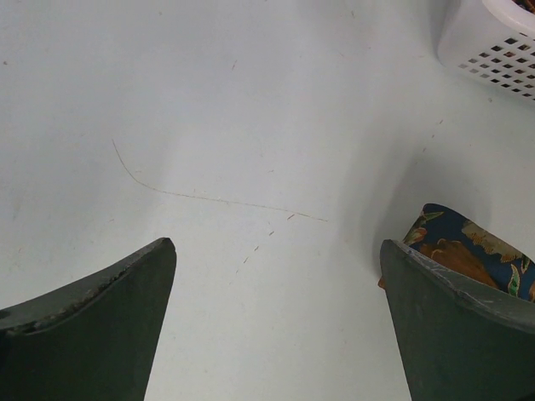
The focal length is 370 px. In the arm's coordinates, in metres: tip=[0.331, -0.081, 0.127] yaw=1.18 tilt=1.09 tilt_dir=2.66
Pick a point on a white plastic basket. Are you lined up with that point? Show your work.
White plastic basket: pixel (514, 51)
Going straight down, the gripper lands at: (246, 261)
Error right in the image ≈ 0.178 m
Error up in the image ≈ 0.144 m
Image right, in the arm's axes = (cos(yaw), sin(yaw)) = (cos(1.18), sin(1.18)) = (0.381, 0.925)
Image up, in the arm's axes = (-sin(yaw), cos(yaw)) = (-0.925, 0.381)
Move = error right * image right + error up * image up = 0.178 * (0.381, 0.925) + 0.144 * (-0.925, 0.381) = (-0.065, 0.220) m
New position = tip + move = (0.331, -0.081) + (-0.065, 0.220) = (0.266, 0.139) m
Length of the move = sqrt((-0.065)^2 + 0.220^2) = 0.229 m
Lined up (within 0.02 m)? 0.229 >= 0.02, so no
